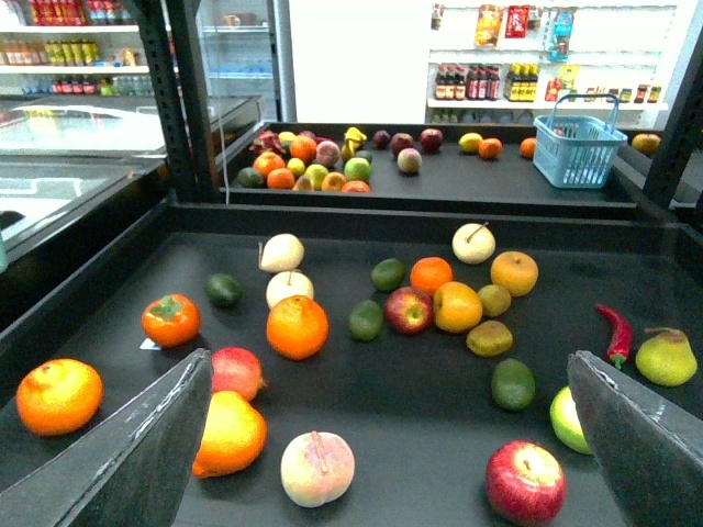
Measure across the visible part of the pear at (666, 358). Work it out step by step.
Actual span ≈ 9.2 cm
Edge pixels: (666, 327), (666, 387)
Span in the image = 387 - 327 = 60 px
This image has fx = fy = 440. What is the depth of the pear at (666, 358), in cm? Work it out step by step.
Distance = focal length × actual span / span in the image = 440 × 9.2 / 60 = 67.5 cm
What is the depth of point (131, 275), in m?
0.916
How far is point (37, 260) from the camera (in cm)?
74.4
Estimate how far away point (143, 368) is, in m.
0.685
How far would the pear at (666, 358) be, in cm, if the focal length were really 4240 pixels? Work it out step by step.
Distance = focal length × actual span / span in the image = 4240 × 9.2 / 60 = 650.1 cm
